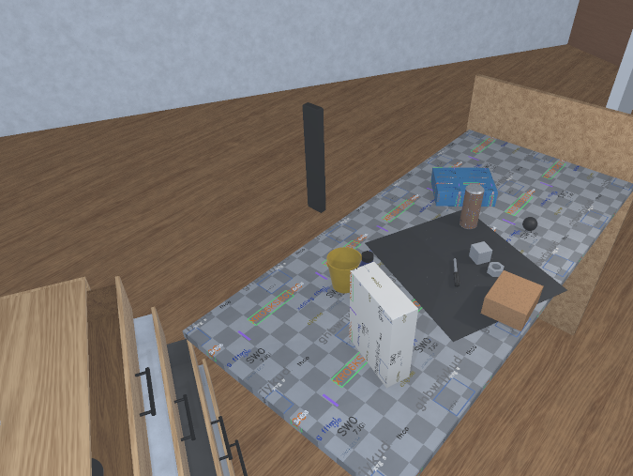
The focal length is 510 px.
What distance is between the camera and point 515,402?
1.92 meters

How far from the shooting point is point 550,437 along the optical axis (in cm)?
179.9

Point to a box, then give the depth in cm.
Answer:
[382,323], 101.2 cm

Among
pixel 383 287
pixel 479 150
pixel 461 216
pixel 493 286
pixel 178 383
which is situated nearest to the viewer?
pixel 383 287

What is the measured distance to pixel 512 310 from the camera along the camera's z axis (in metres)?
1.19

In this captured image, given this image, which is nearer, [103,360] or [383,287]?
[383,287]

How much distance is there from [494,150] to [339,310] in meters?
1.01

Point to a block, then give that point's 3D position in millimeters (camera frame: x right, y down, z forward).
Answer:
(480, 253), at (450, 41, 1375)

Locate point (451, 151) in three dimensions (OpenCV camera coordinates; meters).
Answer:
(0.509, -0.324, 1.903)

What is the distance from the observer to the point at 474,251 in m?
1.39

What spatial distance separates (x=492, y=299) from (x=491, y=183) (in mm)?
541

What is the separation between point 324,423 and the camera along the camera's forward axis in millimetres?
1038

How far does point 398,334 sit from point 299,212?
1999 mm

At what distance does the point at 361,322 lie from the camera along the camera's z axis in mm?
1111

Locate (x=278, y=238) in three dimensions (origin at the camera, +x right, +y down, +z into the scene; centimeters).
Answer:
(-20.2, 0.1, 277.5)

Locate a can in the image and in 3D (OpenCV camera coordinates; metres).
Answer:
(472, 206), at (0.455, -0.093, 1.470)

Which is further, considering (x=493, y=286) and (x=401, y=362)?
(x=493, y=286)

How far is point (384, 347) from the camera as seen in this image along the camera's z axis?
103.8 centimetres

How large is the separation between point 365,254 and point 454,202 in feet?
1.73

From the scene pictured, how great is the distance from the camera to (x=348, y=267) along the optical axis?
1362 mm
